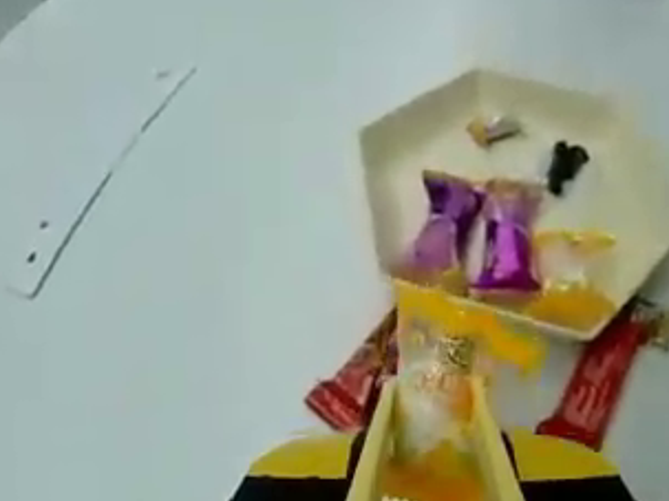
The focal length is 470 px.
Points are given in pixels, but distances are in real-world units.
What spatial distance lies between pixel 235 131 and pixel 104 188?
12.7cm

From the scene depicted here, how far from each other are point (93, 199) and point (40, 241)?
63 mm

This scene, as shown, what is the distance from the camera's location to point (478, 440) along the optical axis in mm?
103

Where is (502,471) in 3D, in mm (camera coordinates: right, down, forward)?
(31, 43, 79)

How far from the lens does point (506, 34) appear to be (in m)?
0.408

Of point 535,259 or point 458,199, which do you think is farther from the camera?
point 458,199

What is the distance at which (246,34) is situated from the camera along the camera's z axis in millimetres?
472

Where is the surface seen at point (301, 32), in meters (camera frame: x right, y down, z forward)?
(-0.042, -0.228, 0.455)

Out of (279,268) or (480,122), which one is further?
(480,122)

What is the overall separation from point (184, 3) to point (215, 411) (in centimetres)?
54.3

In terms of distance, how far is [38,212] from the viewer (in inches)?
14.69

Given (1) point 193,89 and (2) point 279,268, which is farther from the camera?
(1) point 193,89

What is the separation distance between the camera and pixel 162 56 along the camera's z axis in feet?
1.575

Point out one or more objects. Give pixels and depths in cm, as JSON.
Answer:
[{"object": "tiny orange-and-white sweet", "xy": [497, 129], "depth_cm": 31.8}, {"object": "white table", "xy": [82, 376], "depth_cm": 27.8}, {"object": "yellow snack packet", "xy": [447, 376], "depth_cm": 13.0}, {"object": "tray", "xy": [641, 160], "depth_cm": 26.7}]

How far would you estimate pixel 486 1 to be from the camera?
45.1 centimetres

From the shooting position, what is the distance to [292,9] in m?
0.489

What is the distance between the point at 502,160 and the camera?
312 millimetres

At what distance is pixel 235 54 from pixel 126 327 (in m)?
0.300
